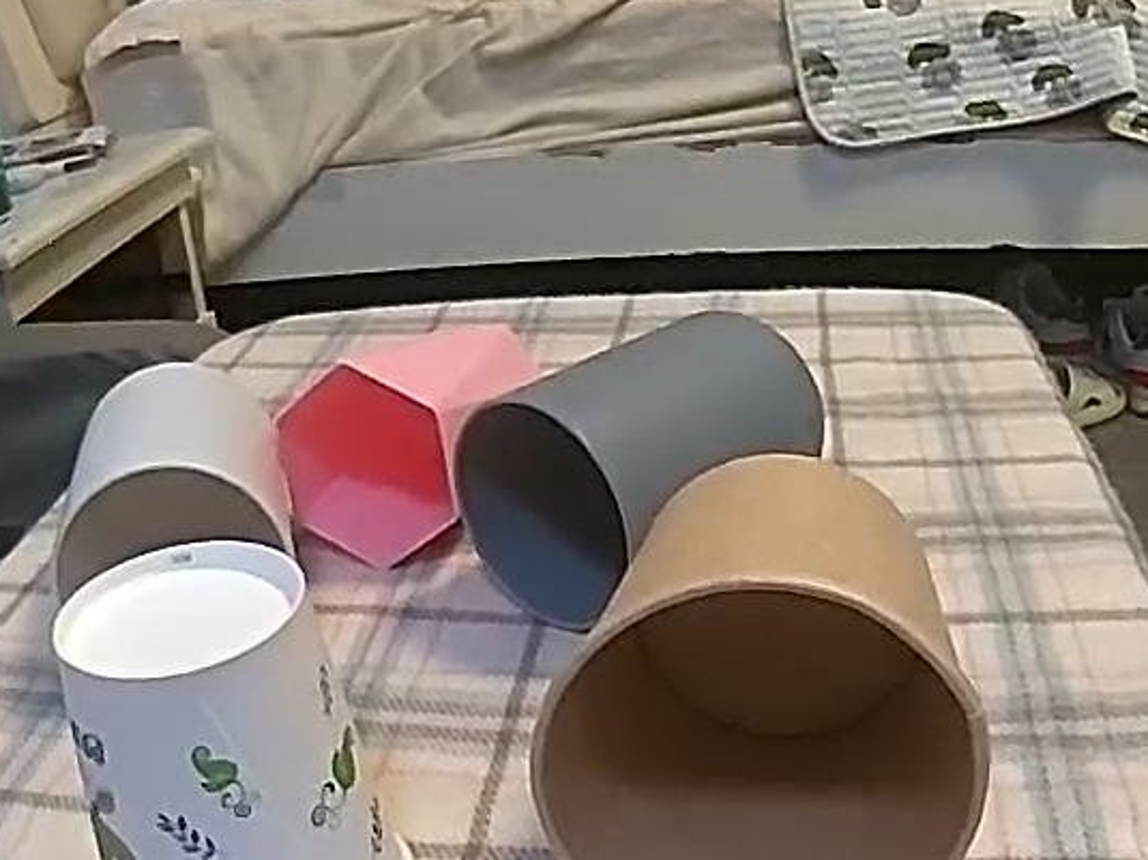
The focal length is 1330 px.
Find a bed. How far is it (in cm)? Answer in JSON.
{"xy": [840, 84], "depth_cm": 144.1}
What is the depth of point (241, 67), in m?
1.507
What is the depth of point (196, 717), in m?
0.236
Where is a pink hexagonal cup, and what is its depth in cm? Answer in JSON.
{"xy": [389, 449], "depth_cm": 41.1}
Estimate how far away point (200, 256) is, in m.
1.552
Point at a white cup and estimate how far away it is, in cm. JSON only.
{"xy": [168, 464], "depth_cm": 34.9}
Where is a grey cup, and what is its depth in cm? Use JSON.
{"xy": [625, 460], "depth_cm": 35.5}
